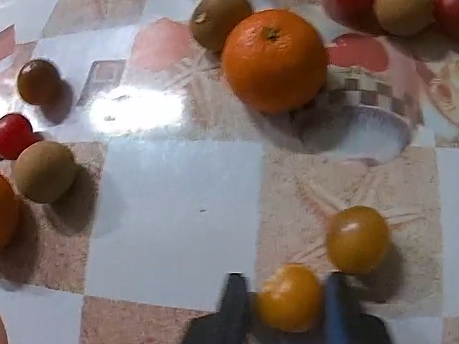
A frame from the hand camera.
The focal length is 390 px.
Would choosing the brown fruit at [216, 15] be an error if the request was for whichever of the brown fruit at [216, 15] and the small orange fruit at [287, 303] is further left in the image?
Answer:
no
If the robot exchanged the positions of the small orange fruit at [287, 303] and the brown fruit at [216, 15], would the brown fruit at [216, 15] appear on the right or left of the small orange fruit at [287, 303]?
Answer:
right
